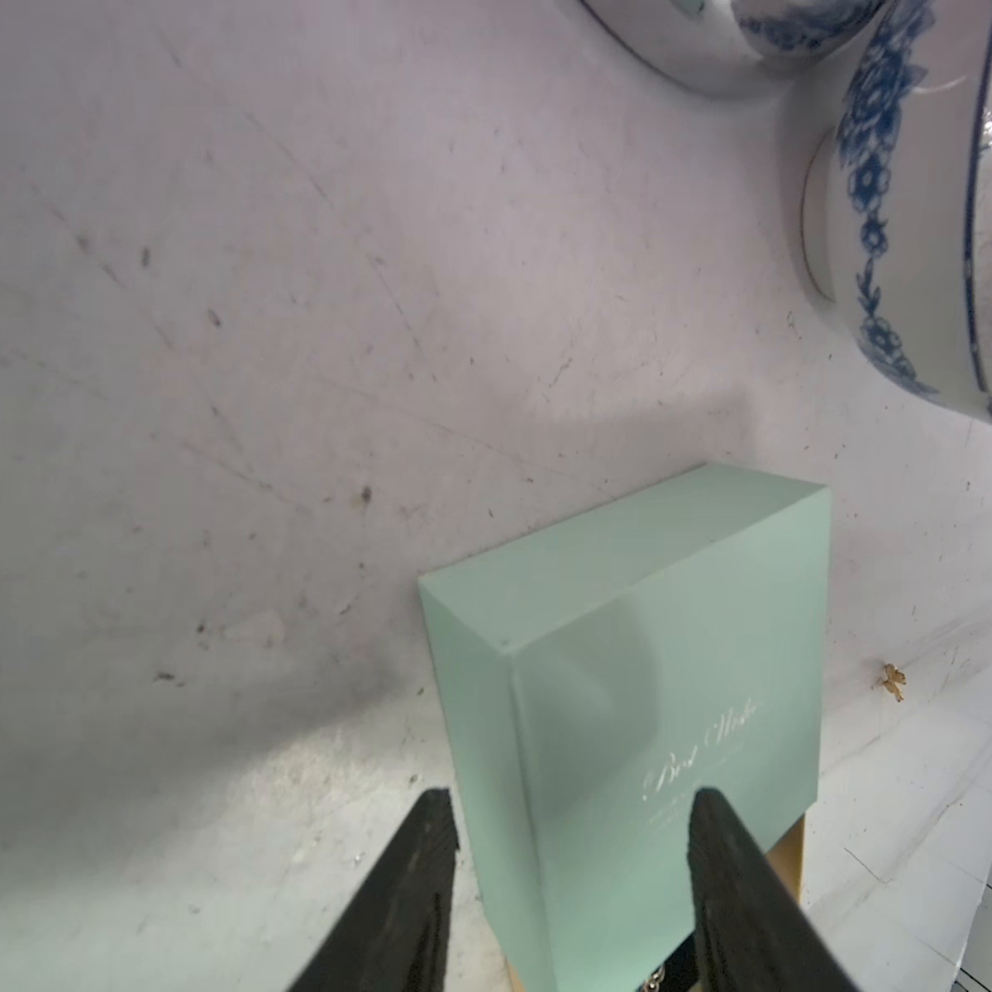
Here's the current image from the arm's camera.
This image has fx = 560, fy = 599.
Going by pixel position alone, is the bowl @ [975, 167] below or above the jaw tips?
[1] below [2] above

2

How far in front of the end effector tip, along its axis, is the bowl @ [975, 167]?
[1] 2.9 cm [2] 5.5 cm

2

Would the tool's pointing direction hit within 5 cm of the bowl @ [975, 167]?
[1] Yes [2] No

2

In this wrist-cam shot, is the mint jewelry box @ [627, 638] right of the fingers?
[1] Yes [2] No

1

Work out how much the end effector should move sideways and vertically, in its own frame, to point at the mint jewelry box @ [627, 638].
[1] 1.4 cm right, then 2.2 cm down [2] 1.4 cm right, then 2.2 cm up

2

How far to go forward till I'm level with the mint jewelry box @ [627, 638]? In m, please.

0.015 m.

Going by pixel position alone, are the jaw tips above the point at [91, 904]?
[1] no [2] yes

2

